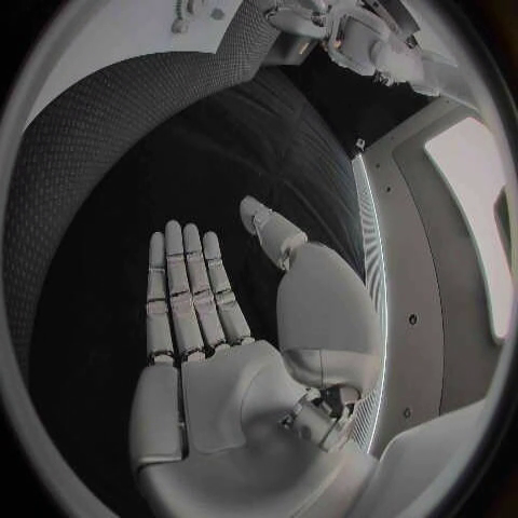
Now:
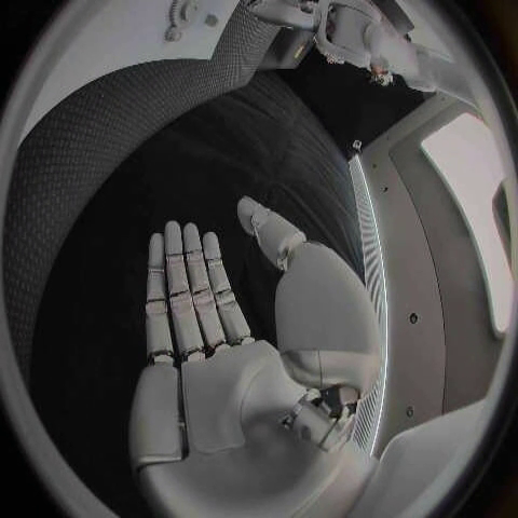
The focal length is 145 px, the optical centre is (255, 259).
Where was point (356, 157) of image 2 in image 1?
[359, 155]
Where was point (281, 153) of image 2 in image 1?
[284, 150]
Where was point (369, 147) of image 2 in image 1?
[373, 146]
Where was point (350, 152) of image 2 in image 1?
[353, 151]
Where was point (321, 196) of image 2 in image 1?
[323, 194]
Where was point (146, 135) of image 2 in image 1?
[150, 126]
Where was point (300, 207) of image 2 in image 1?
[302, 204]
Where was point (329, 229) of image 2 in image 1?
[331, 227]
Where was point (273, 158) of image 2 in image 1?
[276, 154]
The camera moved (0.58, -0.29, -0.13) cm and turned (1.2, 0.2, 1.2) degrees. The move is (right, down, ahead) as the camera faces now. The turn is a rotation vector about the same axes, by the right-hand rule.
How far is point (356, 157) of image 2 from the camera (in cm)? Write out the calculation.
Match in image 1: (359, 155)
Lens distortion: too large to triangulate
Depth ≈ 230.0 cm
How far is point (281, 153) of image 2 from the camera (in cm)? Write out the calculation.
Match in image 1: (284, 150)
Lens distortion: too large to triangulate
Depth ≈ 108.4 cm
